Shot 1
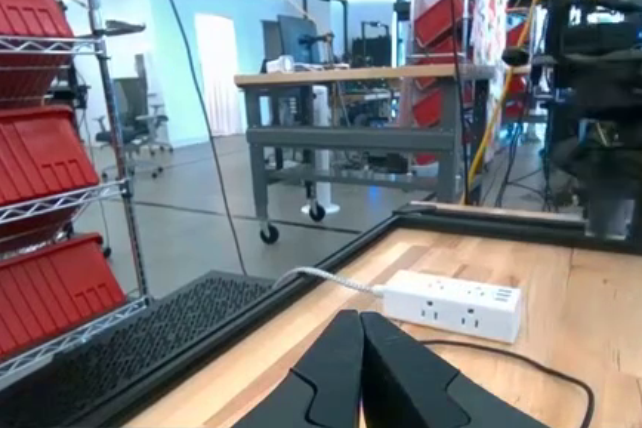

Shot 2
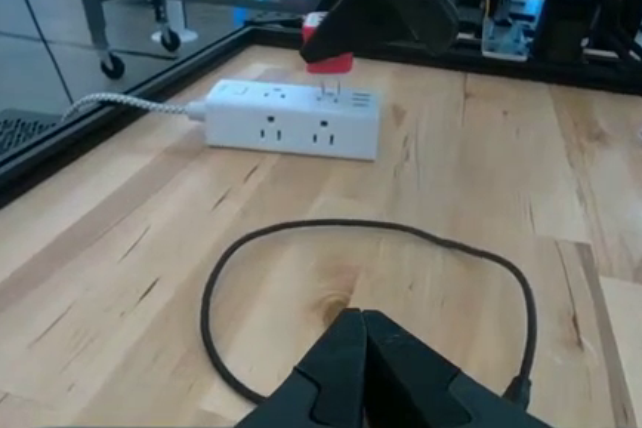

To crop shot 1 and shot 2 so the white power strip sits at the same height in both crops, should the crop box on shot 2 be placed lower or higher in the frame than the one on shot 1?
higher
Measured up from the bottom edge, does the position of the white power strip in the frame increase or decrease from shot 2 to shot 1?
decrease
